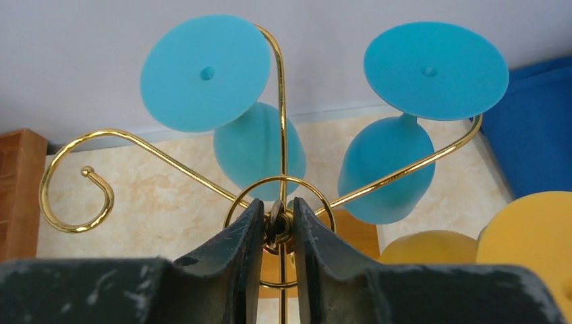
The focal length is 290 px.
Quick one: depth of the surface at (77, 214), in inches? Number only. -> 20.3
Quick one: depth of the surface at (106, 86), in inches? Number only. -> 17.6
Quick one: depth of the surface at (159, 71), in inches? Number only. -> 6.3
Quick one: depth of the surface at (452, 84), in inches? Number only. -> 6.1
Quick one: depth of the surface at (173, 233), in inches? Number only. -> 19.0
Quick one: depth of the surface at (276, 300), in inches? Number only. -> 16.9
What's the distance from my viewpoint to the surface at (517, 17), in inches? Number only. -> 14.8
